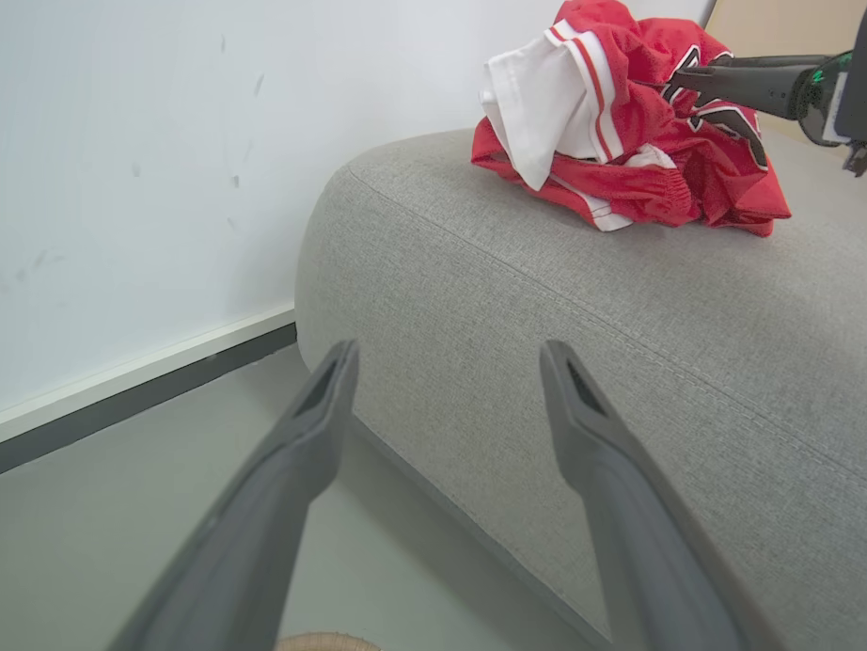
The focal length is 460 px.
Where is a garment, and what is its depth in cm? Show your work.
Pixel: (630, 149)
Opposite edges: (485, 109), (756, 118)
Apparent size = sqrt((756 - 485)**2 + (118 - 109)**2) = 271 px
Real size ~ 19.1 cm
Depth = focal length * real size / apparent size = 460 * 19.1 / 271 = 32.4 cm
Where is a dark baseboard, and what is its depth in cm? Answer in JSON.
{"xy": [112, 407], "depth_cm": 48.4}
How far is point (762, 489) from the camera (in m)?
0.251
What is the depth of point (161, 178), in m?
0.414
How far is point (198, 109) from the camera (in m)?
0.408
